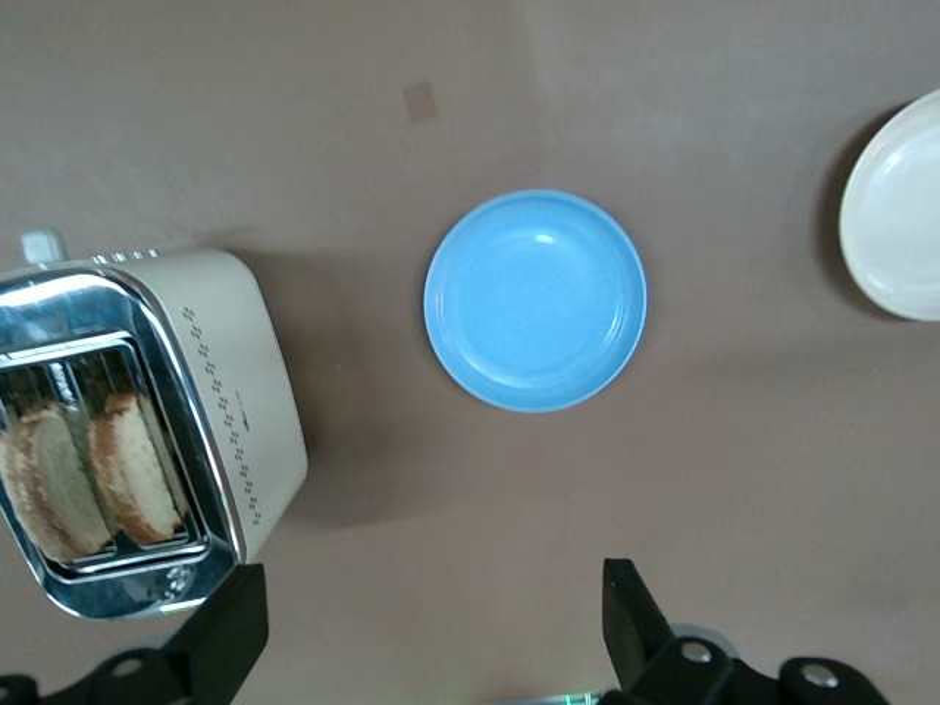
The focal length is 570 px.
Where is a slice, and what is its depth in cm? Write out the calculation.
Location: (47, 485)
Endpoints: (21, 419), (75, 557)
Size in pixels = √((75 − 21)² + (557 − 419)²) = 148 px
Real size ≈ 9.3 cm
Distance from the camera = focal length × real size ÷ size in pixels = 570 × 9.3 ÷ 148 = 35.8 cm
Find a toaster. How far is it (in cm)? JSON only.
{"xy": [171, 329], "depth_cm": 36.4}
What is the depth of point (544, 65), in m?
0.48
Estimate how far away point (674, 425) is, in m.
0.56
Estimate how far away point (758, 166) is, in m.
0.50
